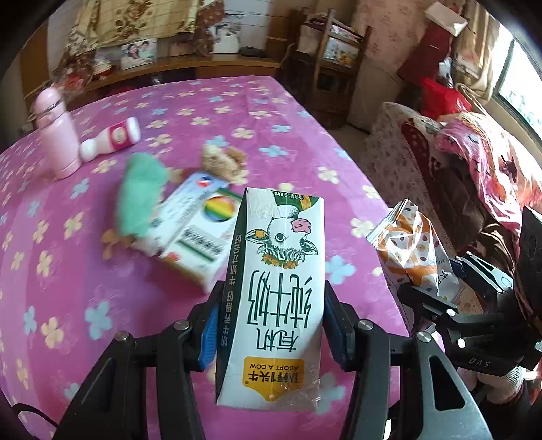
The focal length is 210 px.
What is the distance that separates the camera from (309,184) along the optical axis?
295mm

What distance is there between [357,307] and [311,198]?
0.15m

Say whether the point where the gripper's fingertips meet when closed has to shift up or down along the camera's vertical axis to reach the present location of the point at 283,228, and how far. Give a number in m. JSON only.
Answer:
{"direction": "up", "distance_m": 0.037}

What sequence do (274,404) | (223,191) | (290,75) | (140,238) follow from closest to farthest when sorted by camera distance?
(274,404), (140,238), (223,191), (290,75)

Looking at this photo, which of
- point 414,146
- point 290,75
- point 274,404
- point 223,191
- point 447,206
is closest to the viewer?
point 274,404

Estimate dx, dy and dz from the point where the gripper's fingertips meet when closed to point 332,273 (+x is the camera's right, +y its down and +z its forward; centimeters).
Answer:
(6.8, 1.1, 8.9)

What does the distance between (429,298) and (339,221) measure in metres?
0.17

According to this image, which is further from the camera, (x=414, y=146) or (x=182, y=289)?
(x=414, y=146)

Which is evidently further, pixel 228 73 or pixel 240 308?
pixel 228 73

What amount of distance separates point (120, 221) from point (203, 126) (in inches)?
10.34

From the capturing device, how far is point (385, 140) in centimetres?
78.4

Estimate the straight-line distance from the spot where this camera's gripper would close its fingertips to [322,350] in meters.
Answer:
0.10

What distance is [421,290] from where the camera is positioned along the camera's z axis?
0.390 feet

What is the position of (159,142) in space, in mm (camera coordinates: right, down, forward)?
(-190, -155, 297)

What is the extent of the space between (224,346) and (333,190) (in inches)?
10.63

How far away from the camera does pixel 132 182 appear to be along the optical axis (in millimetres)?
179

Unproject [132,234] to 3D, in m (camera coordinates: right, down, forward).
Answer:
(-0.126, 0.002, 0.160)

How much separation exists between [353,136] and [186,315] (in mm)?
1660

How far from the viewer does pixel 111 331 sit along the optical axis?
0.14 m

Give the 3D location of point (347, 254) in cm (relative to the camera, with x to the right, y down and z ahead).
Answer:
(9.2, 2.6, 23.8)

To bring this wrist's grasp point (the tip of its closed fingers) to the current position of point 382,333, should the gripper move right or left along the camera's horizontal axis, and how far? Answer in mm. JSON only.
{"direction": "right", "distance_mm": 45}

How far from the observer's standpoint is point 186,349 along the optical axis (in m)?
0.07

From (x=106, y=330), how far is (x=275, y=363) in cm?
17.5

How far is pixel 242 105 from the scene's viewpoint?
0.42 metres

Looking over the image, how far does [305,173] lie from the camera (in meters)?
0.31

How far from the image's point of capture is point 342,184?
31.1 cm
